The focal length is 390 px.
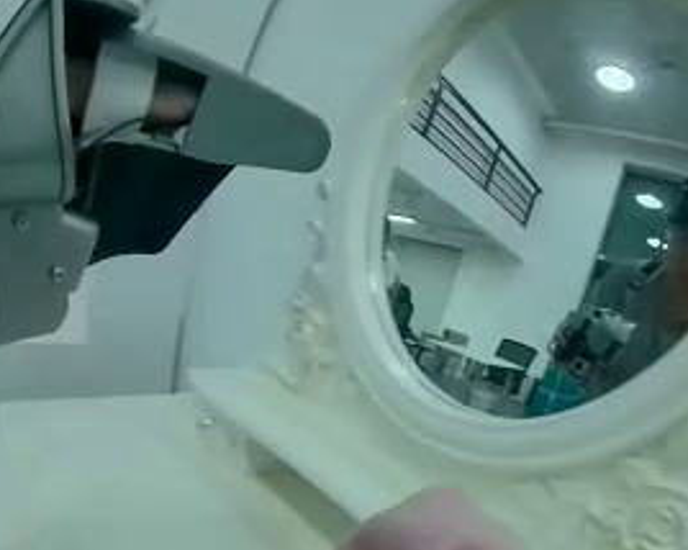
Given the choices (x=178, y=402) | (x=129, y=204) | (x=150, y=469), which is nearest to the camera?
(x=129, y=204)

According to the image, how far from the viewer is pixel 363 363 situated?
18.96 inches

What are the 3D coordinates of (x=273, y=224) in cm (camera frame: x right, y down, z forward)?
(-13.8, -10.0, 81.1)

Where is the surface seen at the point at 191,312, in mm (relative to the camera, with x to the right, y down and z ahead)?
(-415, 84, 1061)

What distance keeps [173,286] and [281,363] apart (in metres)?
0.572

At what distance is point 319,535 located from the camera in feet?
1.233

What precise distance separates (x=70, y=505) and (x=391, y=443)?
0.379 meters

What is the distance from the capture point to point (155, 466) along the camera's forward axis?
1.483ft

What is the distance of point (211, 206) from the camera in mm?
1052

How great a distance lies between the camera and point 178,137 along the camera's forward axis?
5.57 inches

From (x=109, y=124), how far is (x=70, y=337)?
1003mm

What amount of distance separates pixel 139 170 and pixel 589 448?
0.358m

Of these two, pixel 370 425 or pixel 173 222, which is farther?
pixel 370 425

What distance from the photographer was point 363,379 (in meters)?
0.474

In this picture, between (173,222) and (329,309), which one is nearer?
(173,222)

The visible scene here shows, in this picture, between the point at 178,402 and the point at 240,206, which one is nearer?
the point at 178,402

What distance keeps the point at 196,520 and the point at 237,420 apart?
136mm

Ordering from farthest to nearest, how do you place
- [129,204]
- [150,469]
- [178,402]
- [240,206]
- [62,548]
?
[240,206], [178,402], [150,469], [62,548], [129,204]

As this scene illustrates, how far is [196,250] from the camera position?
107.6cm

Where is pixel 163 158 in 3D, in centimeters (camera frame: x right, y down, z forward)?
(-7.8, -5.4, 17.5)

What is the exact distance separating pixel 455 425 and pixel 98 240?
0.339 meters

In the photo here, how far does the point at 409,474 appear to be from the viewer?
1.309ft

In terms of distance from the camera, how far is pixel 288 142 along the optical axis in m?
0.170
